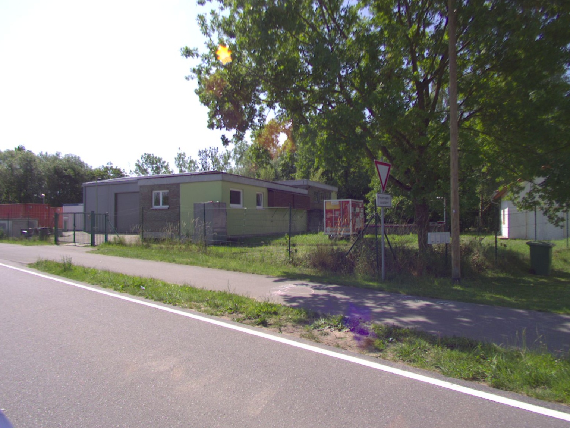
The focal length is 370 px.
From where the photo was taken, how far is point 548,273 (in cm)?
1208

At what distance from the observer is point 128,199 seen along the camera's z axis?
31.8m

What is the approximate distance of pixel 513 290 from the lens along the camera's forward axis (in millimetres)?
8670

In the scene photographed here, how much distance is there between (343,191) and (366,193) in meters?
3.20

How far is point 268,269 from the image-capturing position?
10.9 metres

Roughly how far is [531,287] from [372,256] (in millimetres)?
4198

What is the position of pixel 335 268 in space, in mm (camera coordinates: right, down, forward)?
(1389, 1477, 10397)

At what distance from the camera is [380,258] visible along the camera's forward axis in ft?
33.6

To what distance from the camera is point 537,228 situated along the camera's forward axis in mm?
24087

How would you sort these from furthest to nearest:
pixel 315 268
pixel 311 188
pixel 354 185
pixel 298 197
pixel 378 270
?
pixel 354 185 → pixel 311 188 → pixel 298 197 → pixel 315 268 → pixel 378 270

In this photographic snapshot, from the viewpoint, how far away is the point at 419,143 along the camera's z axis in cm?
1235

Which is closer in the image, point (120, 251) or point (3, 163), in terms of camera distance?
point (120, 251)

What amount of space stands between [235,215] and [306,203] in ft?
31.1

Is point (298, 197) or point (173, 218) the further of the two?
point (298, 197)

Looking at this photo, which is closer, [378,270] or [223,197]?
[378,270]

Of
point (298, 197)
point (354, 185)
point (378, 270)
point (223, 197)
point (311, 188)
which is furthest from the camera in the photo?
point (354, 185)

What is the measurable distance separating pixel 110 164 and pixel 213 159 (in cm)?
2514

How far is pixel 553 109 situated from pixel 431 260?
497cm

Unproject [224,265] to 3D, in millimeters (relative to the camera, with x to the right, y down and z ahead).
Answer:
(-1884, 1563, 11581)

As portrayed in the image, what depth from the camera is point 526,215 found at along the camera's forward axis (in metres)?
24.3

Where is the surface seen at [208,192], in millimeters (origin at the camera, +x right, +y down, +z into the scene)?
(-4446, -1210, 21316)

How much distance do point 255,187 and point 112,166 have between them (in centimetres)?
6499

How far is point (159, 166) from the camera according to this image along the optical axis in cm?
7862
